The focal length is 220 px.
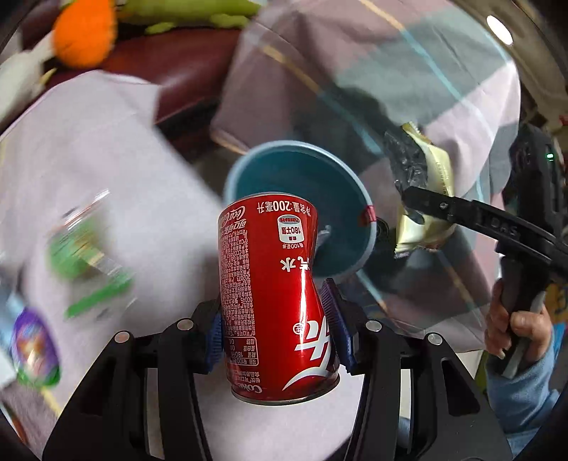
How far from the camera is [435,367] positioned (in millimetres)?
48

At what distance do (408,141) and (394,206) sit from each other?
0.761 feet

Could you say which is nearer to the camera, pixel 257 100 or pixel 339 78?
pixel 339 78

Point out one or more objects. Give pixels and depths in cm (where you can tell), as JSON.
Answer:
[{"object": "crumpled snack packet", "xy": [432, 170], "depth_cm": 13.7}, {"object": "pale tablecloth", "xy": [106, 149], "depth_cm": 17.7}, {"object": "dented red soda can", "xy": [270, 294], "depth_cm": 8.3}, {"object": "teal waste bin", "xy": [358, 184], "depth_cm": 34.8}, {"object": "blue sleeve", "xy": [522, 390]}]

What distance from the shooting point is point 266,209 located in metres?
0.093

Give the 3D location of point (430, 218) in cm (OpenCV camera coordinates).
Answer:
(11.4, -0.9, 13.5)

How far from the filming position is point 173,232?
0.172m

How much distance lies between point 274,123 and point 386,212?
10.71 inches

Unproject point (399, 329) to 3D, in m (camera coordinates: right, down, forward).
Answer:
(0.306, 0.250, 0.447)

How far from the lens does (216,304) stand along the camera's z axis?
0.313ft

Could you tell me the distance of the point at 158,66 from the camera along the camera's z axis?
37.4cm

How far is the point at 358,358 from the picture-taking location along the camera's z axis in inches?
2.68

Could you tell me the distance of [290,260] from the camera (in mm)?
89

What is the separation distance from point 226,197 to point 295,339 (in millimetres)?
214

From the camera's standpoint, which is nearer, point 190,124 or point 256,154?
point 256,154

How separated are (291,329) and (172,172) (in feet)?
0.606

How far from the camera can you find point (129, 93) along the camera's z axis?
1.000ft

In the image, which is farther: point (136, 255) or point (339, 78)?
point (339, 78)
